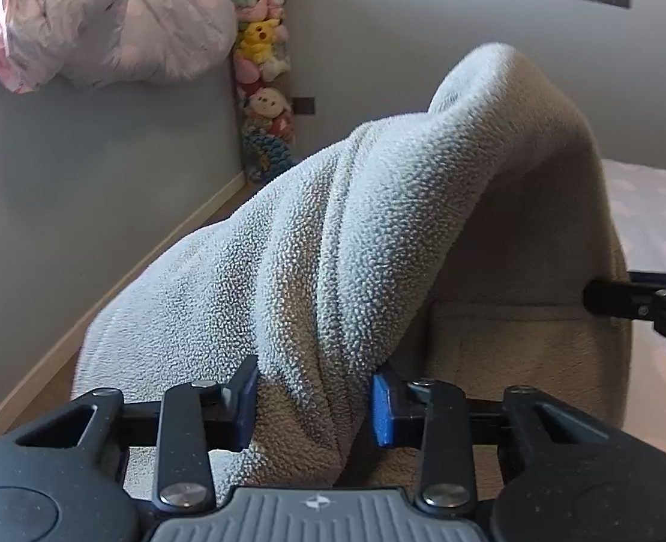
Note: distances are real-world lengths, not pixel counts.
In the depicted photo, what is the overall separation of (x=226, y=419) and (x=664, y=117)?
2024 mm

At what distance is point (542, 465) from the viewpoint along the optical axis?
0.07m

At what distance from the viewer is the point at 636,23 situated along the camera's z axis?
128.1 cm

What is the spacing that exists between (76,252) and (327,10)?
55.28 inches

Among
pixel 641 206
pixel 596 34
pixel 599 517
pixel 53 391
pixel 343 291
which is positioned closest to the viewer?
pixel 599 517

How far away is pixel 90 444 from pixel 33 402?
4.271ft

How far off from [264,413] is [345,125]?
196.5 cm

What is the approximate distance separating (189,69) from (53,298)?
0.87 m

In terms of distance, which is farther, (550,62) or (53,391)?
(550,62)

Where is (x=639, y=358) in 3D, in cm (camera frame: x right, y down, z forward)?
(37.6, 10.7, 45.2)

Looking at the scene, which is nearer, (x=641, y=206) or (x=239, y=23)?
(x=641, y=206)

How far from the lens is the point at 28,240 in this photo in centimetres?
100.6

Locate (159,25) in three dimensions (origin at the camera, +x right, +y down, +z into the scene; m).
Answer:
(-0.527, -0.753, 1.164)

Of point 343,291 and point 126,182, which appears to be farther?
point 126,182

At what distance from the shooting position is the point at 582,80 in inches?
59.01

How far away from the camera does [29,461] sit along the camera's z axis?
6.0cm

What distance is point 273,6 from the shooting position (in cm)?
164.0

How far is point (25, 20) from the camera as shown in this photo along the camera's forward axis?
657 mm

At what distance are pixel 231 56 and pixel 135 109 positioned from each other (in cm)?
61.8

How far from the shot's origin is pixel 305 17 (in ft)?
5.77

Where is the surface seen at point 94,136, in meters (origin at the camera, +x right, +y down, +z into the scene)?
(-0.710, -0.403, 1.173)

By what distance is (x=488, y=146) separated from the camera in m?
0.12

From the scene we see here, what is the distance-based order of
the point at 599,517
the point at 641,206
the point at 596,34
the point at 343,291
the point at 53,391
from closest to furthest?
the point at 599,517
the point at 343,291
the point at 641,206
the point at 53,391
the point at 596,34
